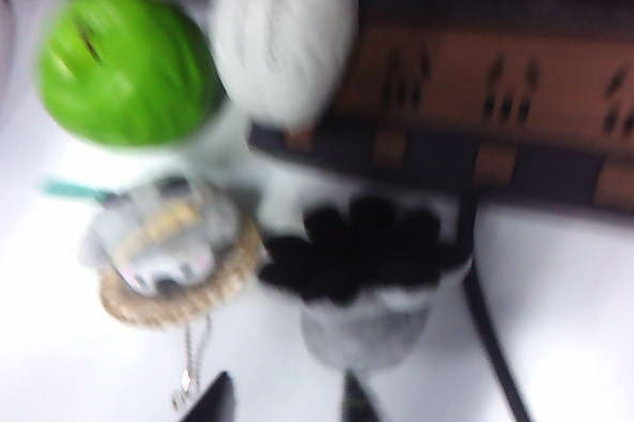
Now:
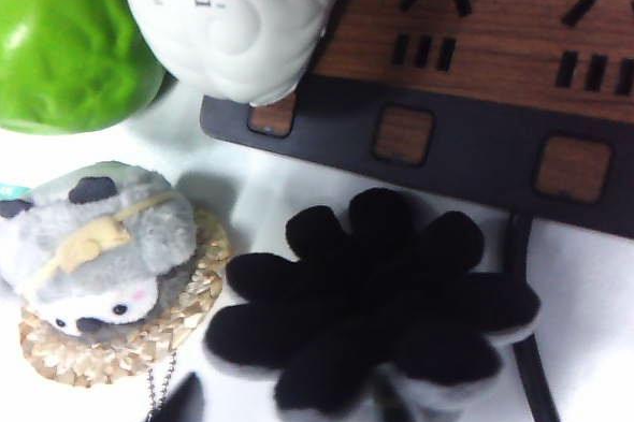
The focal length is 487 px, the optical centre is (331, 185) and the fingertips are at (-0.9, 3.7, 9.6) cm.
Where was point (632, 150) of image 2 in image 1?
[529, 154]
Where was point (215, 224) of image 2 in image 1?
[247, 220]
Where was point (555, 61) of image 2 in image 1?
[481, 103]
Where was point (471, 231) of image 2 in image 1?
[432, 222]
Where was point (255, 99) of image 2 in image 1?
[295, 123]
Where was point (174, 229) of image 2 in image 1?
[229, 213]
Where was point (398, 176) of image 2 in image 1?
[385, 175]
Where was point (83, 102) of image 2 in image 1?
[160, 125]
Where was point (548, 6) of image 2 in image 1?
[477, 71]
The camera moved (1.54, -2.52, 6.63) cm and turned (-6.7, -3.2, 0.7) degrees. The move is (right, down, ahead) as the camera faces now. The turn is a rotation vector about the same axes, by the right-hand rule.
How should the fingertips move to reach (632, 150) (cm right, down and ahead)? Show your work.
Match in image 1: (529, 154)
Lens distortion: small
Corrected for the turn = (529, 154) rotated by (6.7, 3.2, -0.7) degrees = (564, 92)
Shift in x = 564 − 632 = -68 px
Pixels from centre = 564 − 331 = 233 px
Depth = (focal length × move right − pixels from centre × move ahead) ÷ shift = (487 × 1.54 − 233 × 6.63) ÷ (-68) = (749.98 − 1544.79) ÷ (-68) = -794.81 ÷ (-68) = 11.7 cm
Right of the camera = (x − centre x) × depth ÷ focal length = (632 − 331) × 11.7 ÷ 487 = 7.2 cm
Down from the camera = (y − centre y) × depth ÷ focal length = (150 − 185) × 11.7 ÷ 487 = -0.8 cm
Offset = (right, down, depth) − fingertips = (7.2, -0.8, 11.7) − (-0.9, 3.7, 9.6) = (8.1, -4.5, 2.1) cm
Between the fingers? no
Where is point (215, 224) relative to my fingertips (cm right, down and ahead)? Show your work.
Match in image 1: (247, 220)
Lens distortion: small
Corrected for the turn = (247, 220) rotated by (6.7, 3.2, -0.7) degrees = (275, 164)
Shift in x = 275 − 215 = 60 px
Pixels from centre = 275 − 331 = -56 px
Depth = (focal length × move right − pixels from centre × move ahead) ÷ shift = (487 × 1.54 − (-56) × 6.63) ÷ 60 = (749.98 − (-371.28)) ÷ 60 = 1121.26 ÷ 60 = 18.7 cm
Right of the camera = (x − centre x) × depth ÷ focal length = (215 − 331) × 18.7 ÷ 487 = -4.5 cm
Down from the camera = (y − centre y) × depth ÷ focal length = (224 − 185) × 18.7 ÷ 487 = 1.5 cm
Offset = (right, down, depth) − fingertips = (-4.5, 1.5, 18.7) − (-0.9, 3.7, 9.6) = (-3.6, -2.2, 9.1) cm
Between the fingers? no
